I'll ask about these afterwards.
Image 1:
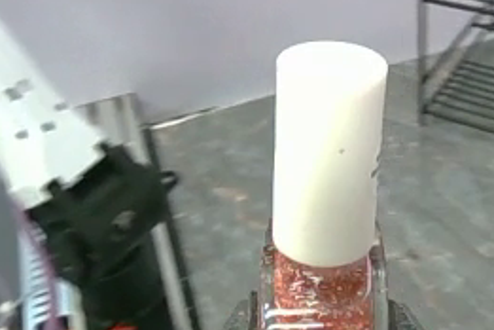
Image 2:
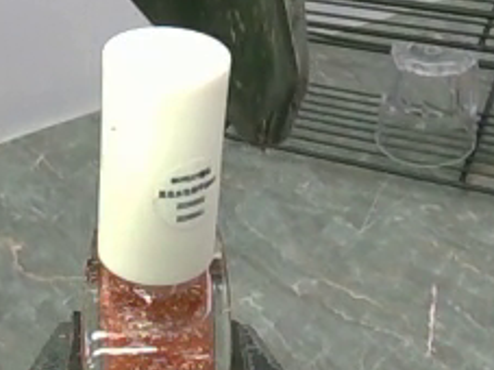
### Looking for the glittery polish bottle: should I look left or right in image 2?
Left

